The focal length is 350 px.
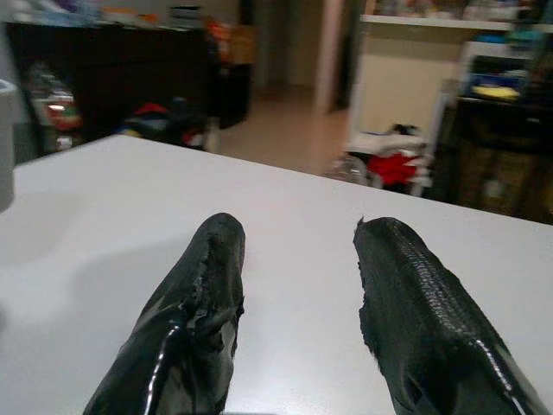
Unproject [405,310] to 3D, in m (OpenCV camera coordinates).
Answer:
(0.025, 0.020, 0.067)

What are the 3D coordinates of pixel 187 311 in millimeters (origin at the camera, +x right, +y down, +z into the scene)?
(-16, 19, 61)

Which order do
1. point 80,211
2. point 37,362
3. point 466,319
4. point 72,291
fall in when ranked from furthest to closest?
point 80,211 → point 72,291 → point 37,362 → point 466,319

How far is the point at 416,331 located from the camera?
63 millimetres

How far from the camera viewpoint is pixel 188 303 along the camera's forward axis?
0.204 ft

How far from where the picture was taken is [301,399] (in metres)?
0.203

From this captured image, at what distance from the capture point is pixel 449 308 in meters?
0.061

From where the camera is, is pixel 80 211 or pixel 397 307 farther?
pixel 80 211

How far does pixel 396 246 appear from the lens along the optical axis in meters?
0.077

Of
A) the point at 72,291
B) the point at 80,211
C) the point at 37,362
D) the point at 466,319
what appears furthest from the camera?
the point at 80,211

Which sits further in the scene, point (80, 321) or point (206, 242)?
point (80, 321)

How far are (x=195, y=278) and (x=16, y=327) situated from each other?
0.804ft

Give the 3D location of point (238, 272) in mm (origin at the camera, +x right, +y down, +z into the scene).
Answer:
(-9, 17, 87)

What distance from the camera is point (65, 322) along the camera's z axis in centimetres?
24.3

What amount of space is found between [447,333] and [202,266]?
4.6 cm

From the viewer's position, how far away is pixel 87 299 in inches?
10.37

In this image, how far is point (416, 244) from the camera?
0.251 ft

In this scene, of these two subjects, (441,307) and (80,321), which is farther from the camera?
(80,321)

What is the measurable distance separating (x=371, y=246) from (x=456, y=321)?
1.15 inches

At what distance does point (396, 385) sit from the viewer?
71 millimetres
